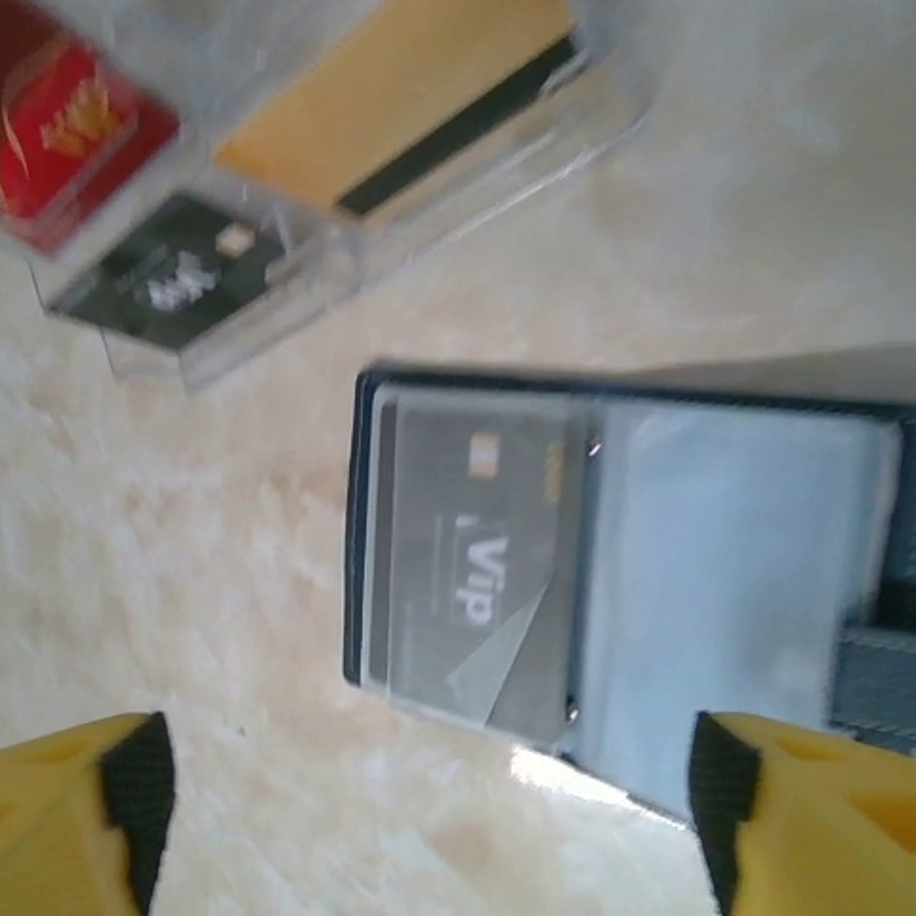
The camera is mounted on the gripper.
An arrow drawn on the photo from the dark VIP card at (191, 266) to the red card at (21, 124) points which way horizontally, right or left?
left

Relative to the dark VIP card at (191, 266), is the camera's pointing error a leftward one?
no

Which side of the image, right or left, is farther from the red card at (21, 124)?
right

